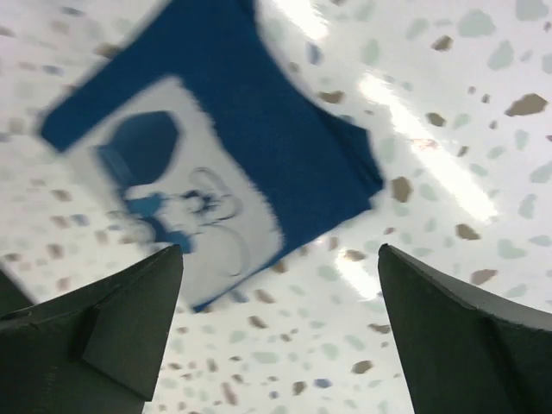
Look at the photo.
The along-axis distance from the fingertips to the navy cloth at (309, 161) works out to 4.6 in.
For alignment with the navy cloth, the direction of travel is right.
